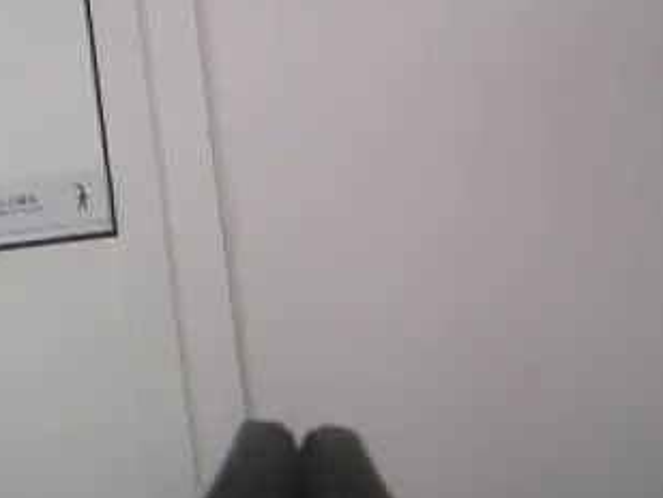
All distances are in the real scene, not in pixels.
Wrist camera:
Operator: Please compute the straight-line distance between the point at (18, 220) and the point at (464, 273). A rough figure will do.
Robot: 2 ft
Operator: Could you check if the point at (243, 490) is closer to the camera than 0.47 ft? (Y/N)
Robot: Y
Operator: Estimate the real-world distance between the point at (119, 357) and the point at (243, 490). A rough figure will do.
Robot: 4 ft
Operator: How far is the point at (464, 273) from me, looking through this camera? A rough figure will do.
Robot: 4 ft
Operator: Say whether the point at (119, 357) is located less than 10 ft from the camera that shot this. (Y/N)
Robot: Y
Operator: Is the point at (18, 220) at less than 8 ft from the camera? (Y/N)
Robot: Y
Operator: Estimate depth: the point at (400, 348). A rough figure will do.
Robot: 4 ft
